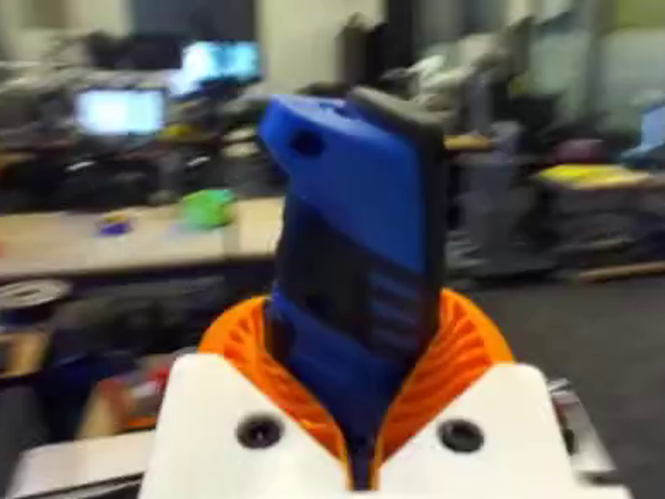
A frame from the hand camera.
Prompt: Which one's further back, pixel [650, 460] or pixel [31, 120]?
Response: pixel [31, 120]

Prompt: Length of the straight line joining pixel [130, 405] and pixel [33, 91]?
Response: 13ft

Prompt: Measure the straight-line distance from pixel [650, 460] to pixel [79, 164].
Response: 11ft

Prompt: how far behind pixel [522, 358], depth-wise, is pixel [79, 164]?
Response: 3ft

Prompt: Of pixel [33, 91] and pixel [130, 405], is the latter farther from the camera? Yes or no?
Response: no

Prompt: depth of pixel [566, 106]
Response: 16ft

